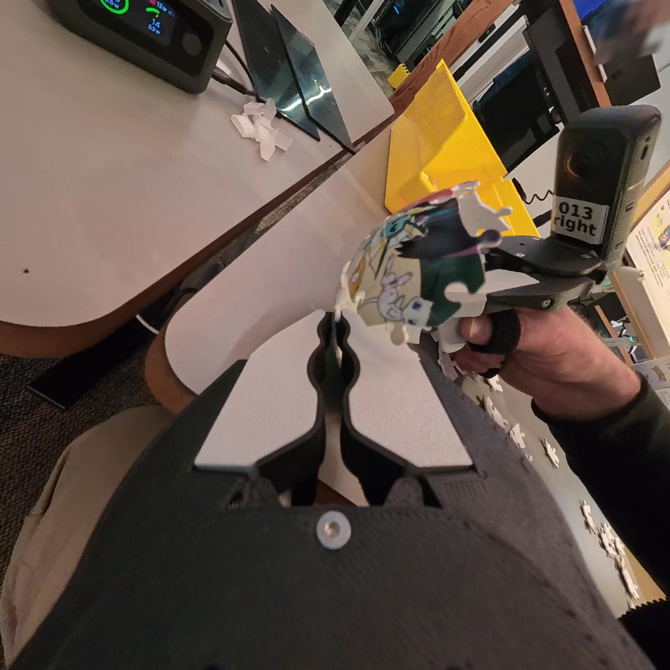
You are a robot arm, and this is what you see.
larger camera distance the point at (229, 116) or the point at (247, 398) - The point at (229, 116).
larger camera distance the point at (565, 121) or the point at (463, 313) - The point at (565, 121).
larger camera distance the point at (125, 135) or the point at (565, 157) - The point at (565, 157).
